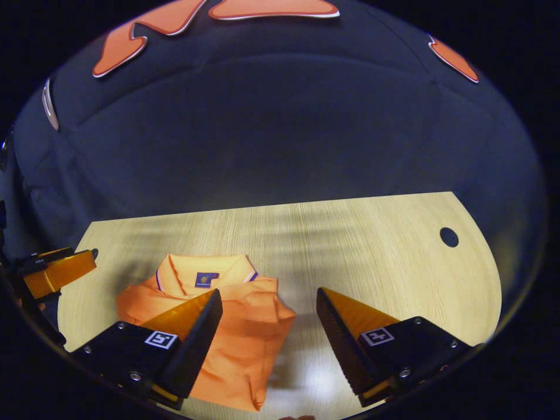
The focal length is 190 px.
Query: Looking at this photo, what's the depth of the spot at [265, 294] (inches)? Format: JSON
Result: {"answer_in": 8.8}
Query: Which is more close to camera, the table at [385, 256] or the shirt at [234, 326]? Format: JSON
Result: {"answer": "shirt"}
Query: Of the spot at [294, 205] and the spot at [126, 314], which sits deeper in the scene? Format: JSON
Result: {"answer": "spot at [294, 205]"}
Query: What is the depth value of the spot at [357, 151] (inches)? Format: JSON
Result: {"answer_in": 10.7}
